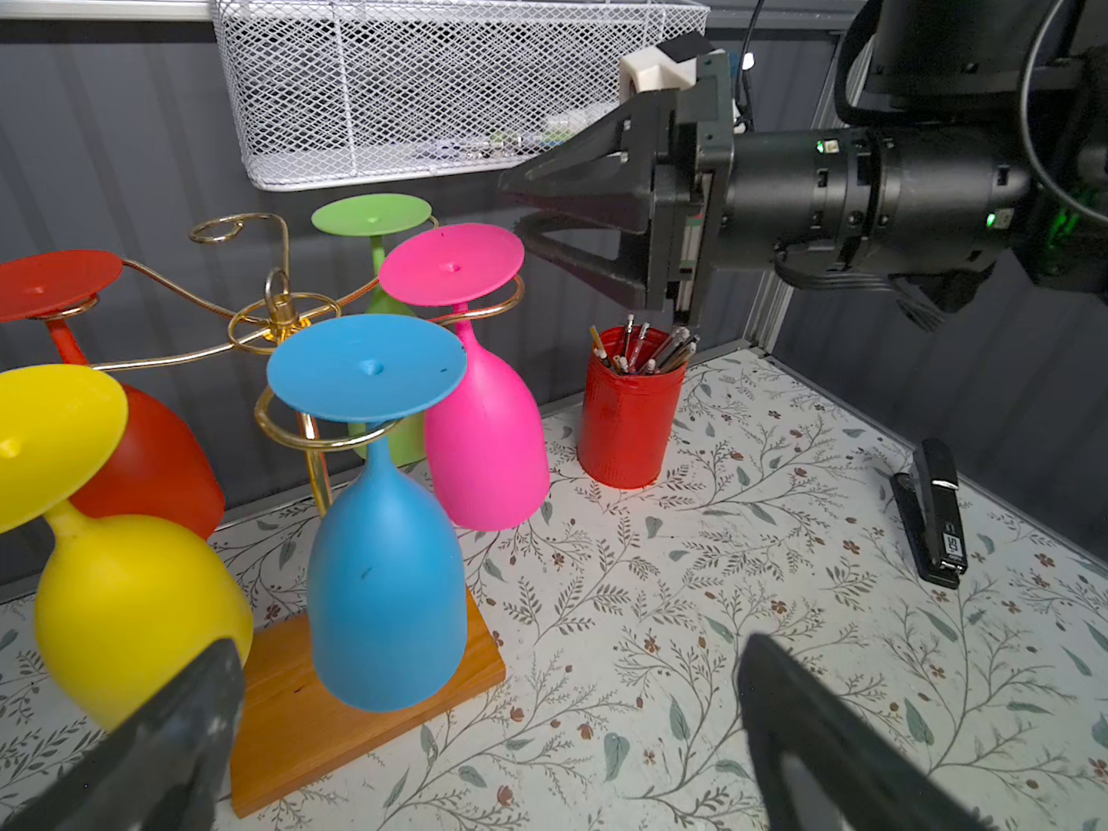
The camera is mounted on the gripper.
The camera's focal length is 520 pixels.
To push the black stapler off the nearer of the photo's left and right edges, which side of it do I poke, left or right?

Left

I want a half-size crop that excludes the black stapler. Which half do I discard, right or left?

Right

